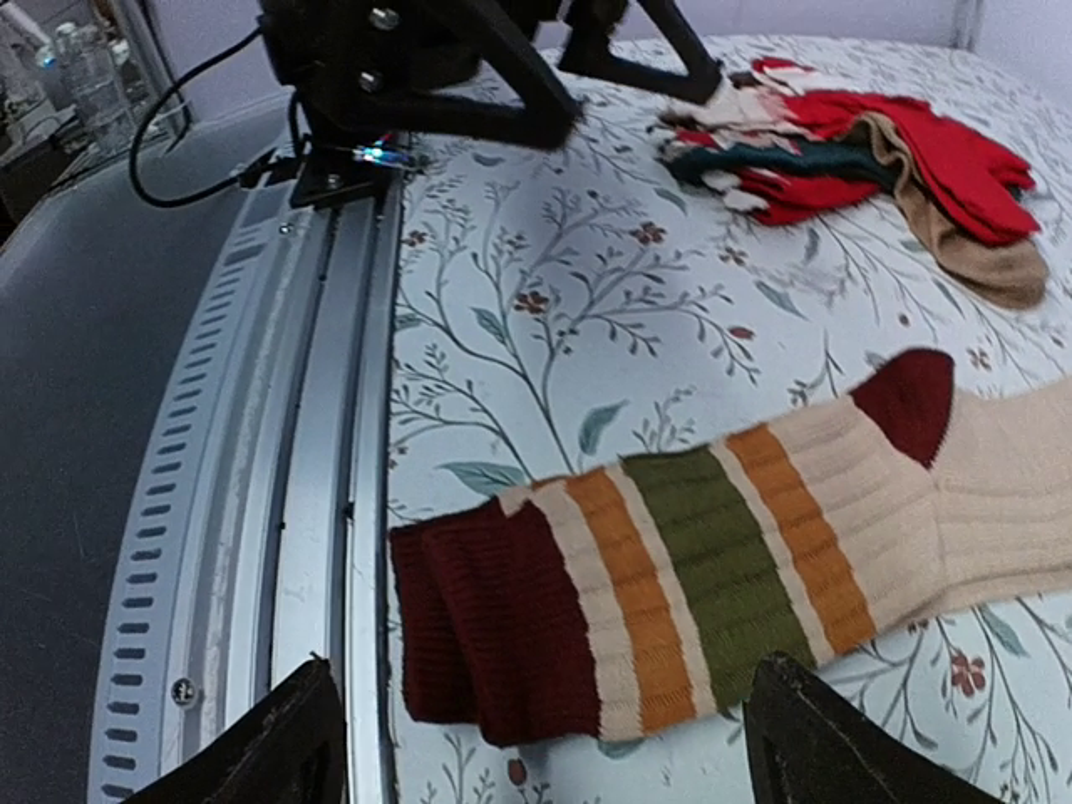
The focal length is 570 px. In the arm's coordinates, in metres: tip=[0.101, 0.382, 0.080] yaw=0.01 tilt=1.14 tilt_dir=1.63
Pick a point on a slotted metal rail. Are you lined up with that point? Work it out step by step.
Slotted metal rail: pixel (319, 436)
Spot straight below the gripper: (571, 729)
Offset right in the picture ≈ -0.101 m
Offset up in the picture ≈ 0.116 m
Picture right, in the arm's axes = (cos(yaw), sin(yaw)) = (cos(0.01), sin(0.01)) = (1.000, 0.010)
Picture up, in the arm's axes = (-sin(yaw), cos(yaw)) = (-0.010, 1.000)
Move = offset right × picture right + offset up × picture up = -0.101 × (1.000, 0.010) + 0.116 × (-0.010, 1.000) = (-0.102, 0.115) m
New position = tip + move = (0.101, 0.382) + (-0.102, 0.115) = (-0.001, 0.497) m
Length of the move = √((-0.102)² + 0.115²) = 0.154 m
Lined up (within 0.02 m)? 0.154 ≥ 0.02, so no
